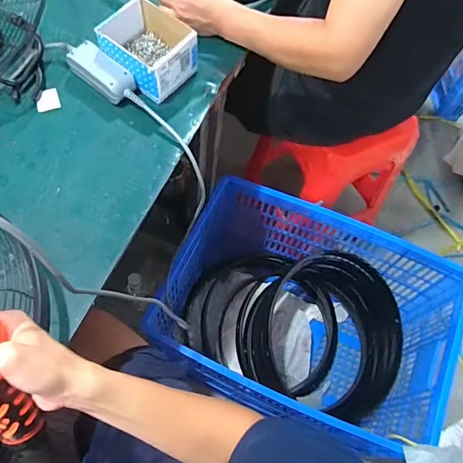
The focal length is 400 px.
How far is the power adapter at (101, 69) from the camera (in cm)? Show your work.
Edges: (69, 50), (125, 94)
Physical size: about 12.1 cm
Size in pixels = sqrt((125 - 69)^2 + (94 - 50)^2) = 71 px
Distance = focal length * physical size / size in pixels = 400 * 12.1 / 71 = 68.2 cm
